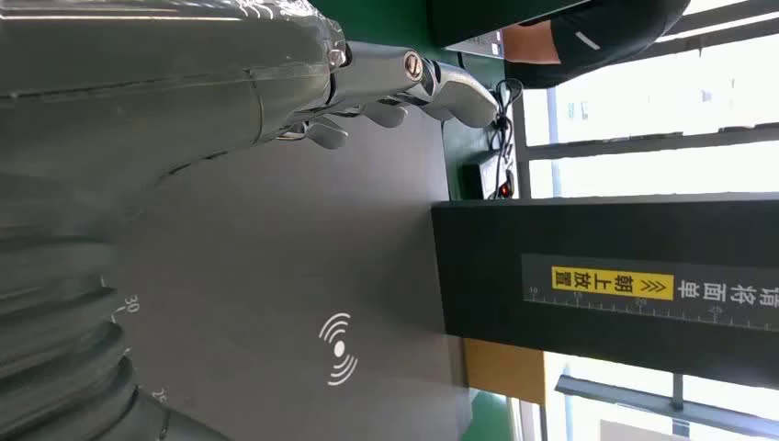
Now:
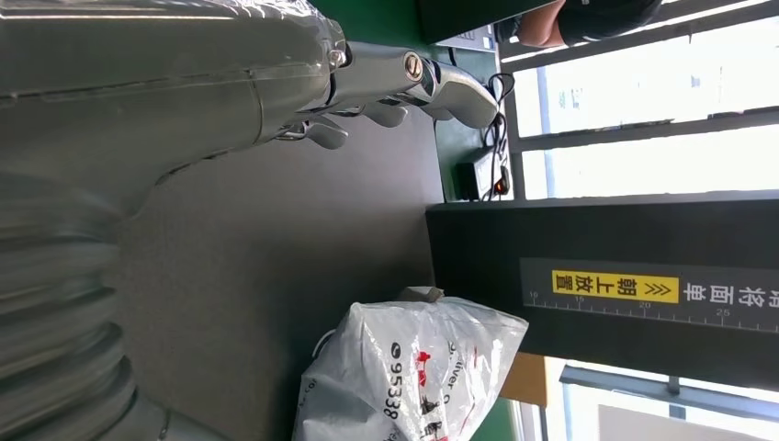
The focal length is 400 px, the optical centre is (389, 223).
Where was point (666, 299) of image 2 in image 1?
[661, 295]
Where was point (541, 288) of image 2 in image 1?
[541, 283]
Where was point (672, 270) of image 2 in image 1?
[668, 268]
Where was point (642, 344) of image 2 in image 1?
[638, 340]
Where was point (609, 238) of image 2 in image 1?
[607, 236]
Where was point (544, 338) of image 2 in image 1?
[542, 333]
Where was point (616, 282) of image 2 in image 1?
[614, 279]
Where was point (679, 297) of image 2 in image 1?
[674, 294]
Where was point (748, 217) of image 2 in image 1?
[741, 217]
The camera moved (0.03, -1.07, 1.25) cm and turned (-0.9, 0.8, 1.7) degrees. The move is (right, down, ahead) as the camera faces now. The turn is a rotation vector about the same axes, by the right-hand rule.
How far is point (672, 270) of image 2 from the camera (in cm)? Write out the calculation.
In image 1: (668, 268)
Lens distortion: small
With the camera's turn undone = (668, 268) rotated by (0.9, -0.8, -1.7) degrees = (660, 253)
Shift in y = 253 - 270 = -17 px
Pixels from centre = 253 - 223 = 30 px
Depth = (focal length × move down - pixels from centre × move ahead) / shift = (400 × (-1.07) - 30 × 1.25) / (-17) = (-428 - 37.5) / (-17) = -465.5 / (-17) = 27.4 cm
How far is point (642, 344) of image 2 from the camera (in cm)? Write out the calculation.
In image 1: (638, 340)
Lens distortion: small
With the camera's turn undone = (638, 340) rotated by (0.9, -0.8, -1.7) degrees = (632, 325)
Shift in y = 325 - 344 = -19 px
Pixels from centre = 325 - 223 = 102 px
Depth = (focal length × move down - pixels from centre × move ahead) / shift = (400 × (-1.07) - 102 × 1.25) / (-19) = (-428 - 127.5) / (-19) = -555.5 / (-19) = 29.2 cm
